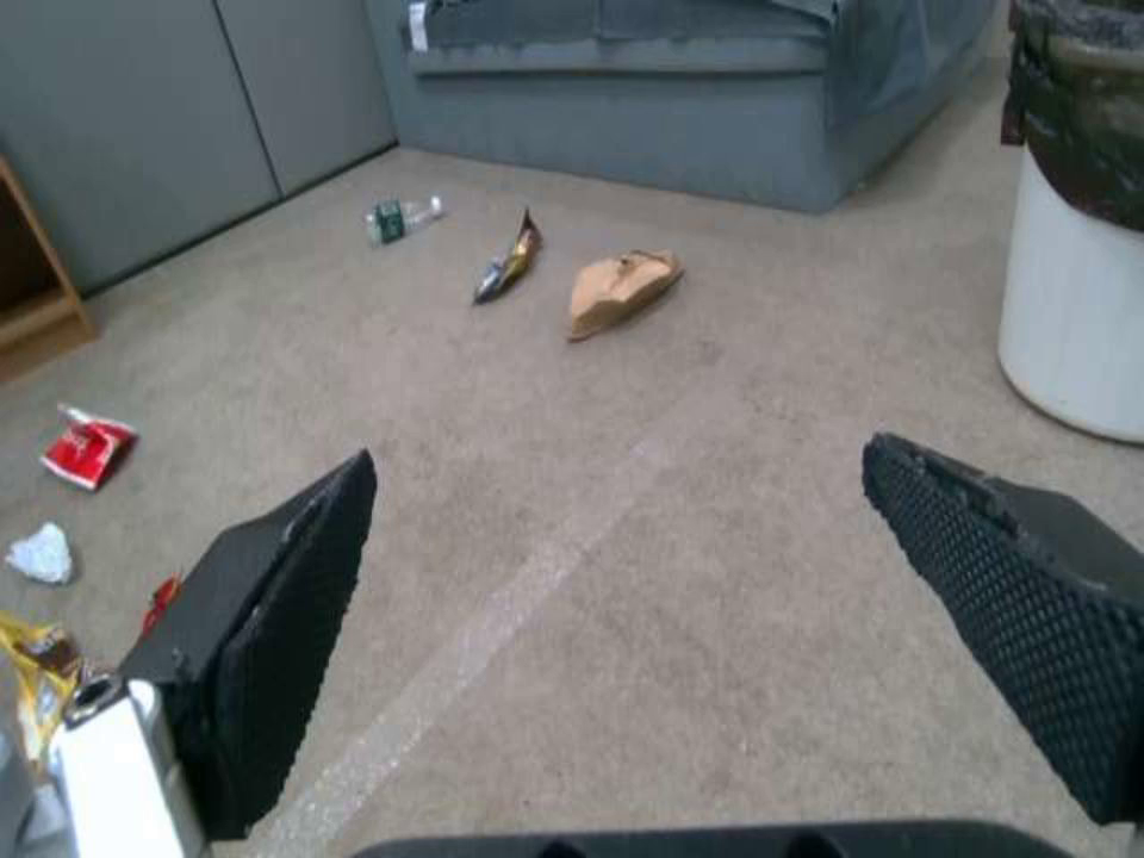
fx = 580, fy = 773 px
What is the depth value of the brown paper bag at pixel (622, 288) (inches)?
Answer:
I'd estimate 31.3 in.
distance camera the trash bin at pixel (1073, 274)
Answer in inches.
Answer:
Close to 19.3 in.
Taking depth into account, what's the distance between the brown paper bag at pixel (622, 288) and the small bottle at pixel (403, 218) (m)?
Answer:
The distance is about 0.647 m.
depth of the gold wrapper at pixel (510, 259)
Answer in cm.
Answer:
93.9 cm from the camera.
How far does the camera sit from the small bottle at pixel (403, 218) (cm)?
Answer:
That's 124.3 cm.
